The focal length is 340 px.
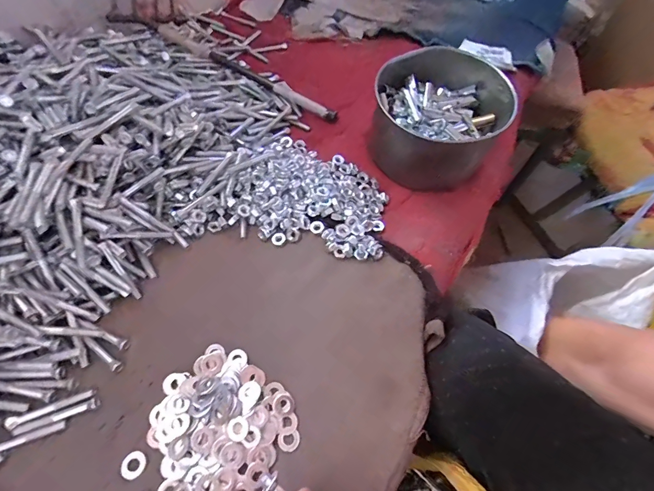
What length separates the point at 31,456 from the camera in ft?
0.811

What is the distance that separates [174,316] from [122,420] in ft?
0.279

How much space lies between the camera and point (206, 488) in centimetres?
24.2

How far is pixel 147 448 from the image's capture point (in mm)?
254

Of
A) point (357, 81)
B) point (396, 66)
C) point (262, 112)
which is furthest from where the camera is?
point (357, 81)

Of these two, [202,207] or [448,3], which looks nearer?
[202,207]

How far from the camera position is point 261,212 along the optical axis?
0.346 m

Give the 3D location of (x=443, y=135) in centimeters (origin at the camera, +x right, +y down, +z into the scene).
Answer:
(12.2, -11.5, 35.9)

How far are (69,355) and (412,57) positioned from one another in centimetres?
43.6

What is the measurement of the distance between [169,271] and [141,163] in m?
0.105

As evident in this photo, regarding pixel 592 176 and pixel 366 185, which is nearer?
pixel 366 185

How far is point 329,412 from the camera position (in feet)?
0.895

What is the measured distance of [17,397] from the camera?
261 mm

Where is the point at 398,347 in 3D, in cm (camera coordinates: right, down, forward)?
(6.0, 8.4, 28.5)

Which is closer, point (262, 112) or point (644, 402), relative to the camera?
point (644, 402)

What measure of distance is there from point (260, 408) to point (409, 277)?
168 mm

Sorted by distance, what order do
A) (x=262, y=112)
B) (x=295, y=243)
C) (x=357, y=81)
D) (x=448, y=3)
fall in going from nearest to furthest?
1. (x=295, y=243)
2. (x=262, y=112)
3. (x=357, y=81)
4. (x=448, y=3)

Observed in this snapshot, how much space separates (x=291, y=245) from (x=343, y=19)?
0.427m

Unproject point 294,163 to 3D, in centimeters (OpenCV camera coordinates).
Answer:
(-3.5, -8.8, 36.6)

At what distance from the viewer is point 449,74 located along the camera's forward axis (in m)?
0.398

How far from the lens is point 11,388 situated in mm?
263

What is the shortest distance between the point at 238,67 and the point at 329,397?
412 mm

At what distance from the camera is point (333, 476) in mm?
254
